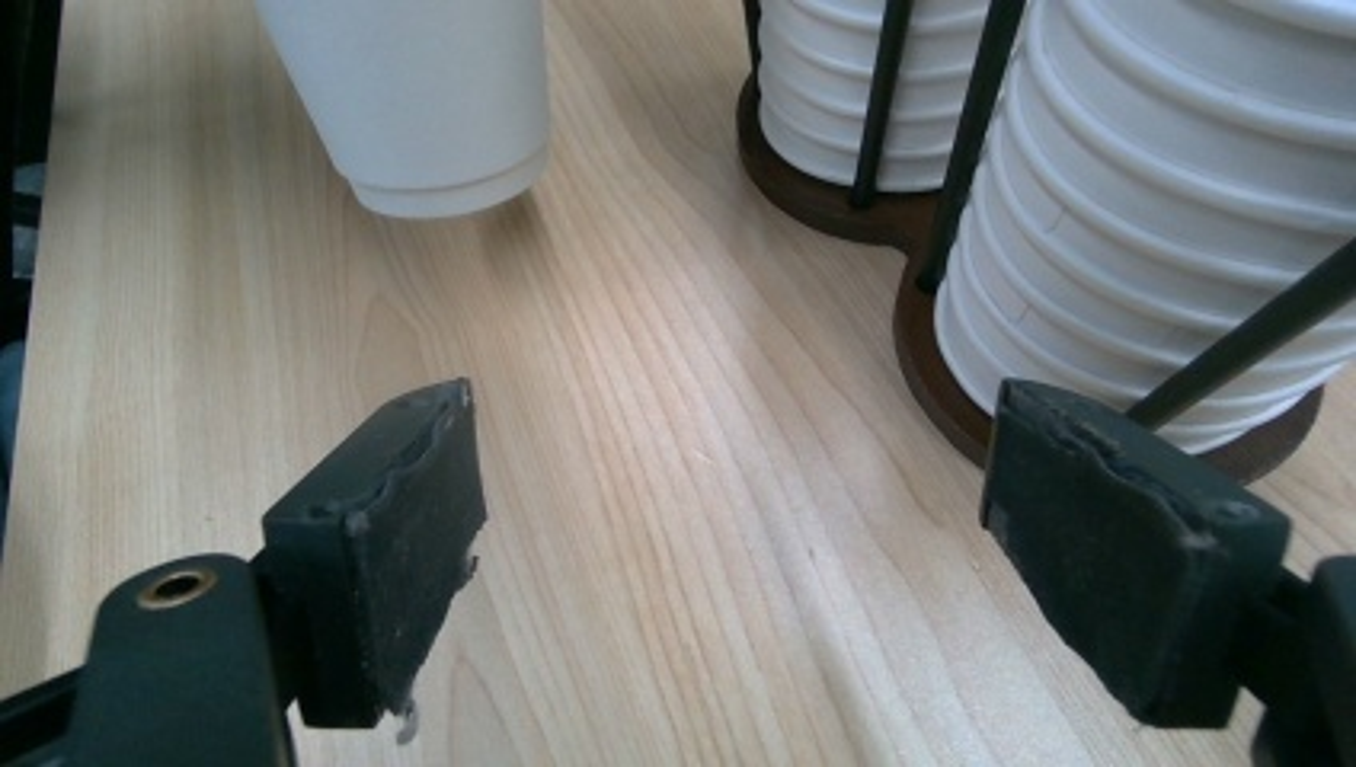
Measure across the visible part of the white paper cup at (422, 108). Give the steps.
True size ≈ 6.4 cm
Endpoints: (308, 108), (548, 108)
Apparent size = 548 - 308 = 240 px
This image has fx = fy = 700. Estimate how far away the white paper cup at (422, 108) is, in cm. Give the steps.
Depth = focal length * true size / apparent size = 700 * 6.4 / 240 = 18.7 cm
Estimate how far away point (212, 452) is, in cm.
21.7
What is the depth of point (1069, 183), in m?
0.124
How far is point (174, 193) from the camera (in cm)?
27.9
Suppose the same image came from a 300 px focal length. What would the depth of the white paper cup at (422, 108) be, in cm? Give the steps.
Depth = focal length * true size / apparent size = 300 * 6.4 / 240 = 8.0 cm
